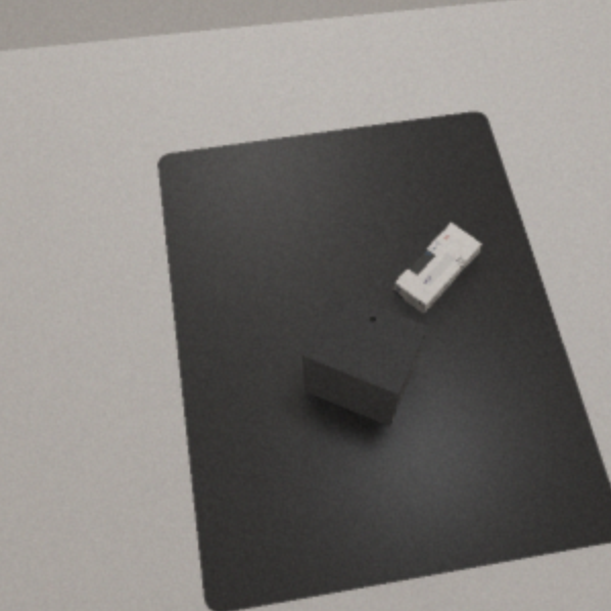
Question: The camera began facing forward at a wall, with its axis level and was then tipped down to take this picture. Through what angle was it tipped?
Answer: 62 deg

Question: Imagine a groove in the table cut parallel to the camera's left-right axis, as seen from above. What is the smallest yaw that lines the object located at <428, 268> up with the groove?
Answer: 49 deg

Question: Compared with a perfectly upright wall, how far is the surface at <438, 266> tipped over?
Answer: 90 deg

